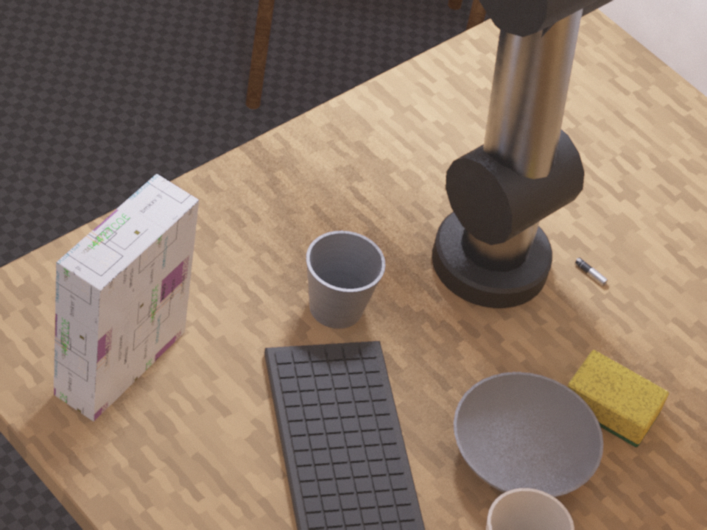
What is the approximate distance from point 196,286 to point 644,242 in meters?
0.55

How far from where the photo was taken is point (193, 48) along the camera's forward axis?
3.50m

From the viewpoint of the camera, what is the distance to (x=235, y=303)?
6.539 feet

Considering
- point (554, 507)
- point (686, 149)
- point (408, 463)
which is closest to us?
point (554, 507)

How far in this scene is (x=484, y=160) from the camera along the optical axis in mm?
1916

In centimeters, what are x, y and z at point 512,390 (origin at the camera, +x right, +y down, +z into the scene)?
(17.4, 13.7, 194.0)

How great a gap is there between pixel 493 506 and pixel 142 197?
0.47m

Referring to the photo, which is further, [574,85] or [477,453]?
[574,85]

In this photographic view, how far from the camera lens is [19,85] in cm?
336.4

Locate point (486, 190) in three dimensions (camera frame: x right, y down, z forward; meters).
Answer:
(0.144, -0.081, 1.925)

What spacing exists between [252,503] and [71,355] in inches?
9.43

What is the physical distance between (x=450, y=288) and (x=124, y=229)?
44.8 cm

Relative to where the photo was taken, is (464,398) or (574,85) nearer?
(464,398)

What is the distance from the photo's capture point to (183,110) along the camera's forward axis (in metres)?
3.38

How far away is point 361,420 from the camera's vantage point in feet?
6.21

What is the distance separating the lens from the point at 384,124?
7.254 feet

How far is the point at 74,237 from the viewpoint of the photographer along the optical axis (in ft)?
6.64
